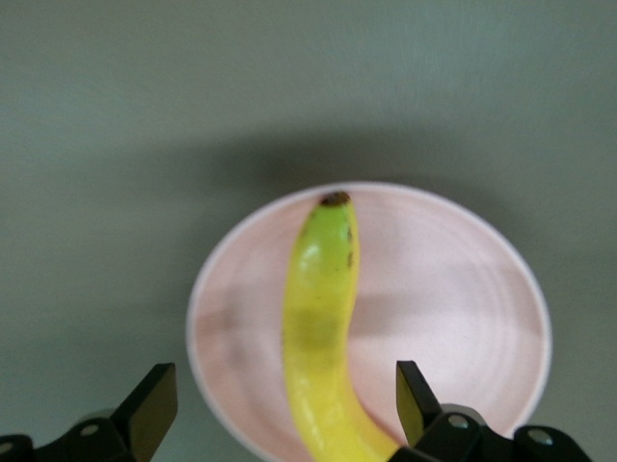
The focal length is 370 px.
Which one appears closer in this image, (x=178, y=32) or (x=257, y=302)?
(x=178, y=32)

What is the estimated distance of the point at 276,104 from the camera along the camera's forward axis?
0.640 feet

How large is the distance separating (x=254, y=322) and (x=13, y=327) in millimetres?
183

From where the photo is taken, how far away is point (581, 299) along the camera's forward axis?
0.677ft

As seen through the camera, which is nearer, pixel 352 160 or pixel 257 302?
pixel 352 160

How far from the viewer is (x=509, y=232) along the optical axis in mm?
200

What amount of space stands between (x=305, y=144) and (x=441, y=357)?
148mm

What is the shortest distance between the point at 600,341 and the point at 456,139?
0.146m

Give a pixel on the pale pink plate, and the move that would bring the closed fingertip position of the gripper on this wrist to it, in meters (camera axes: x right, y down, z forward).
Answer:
(453, 298), offset (0.091, -0.023, 0.045)

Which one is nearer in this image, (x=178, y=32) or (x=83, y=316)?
(x=178, y=32)

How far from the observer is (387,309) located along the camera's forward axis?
217mm

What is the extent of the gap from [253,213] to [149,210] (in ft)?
0.209

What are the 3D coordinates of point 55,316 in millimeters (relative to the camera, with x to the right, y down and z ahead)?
(-178, 58, 257)

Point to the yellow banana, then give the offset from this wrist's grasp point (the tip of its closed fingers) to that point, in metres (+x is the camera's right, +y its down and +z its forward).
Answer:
(321, 326), offset (0.016, -0.010, 0.031)

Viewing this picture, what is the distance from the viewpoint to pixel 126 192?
0.727ft

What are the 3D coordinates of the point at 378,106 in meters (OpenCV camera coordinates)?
(0.034, -0.064, 0.189)

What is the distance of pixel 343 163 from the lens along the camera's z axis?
0.656ft

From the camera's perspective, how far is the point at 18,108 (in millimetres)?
214

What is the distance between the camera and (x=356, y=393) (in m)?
0.236
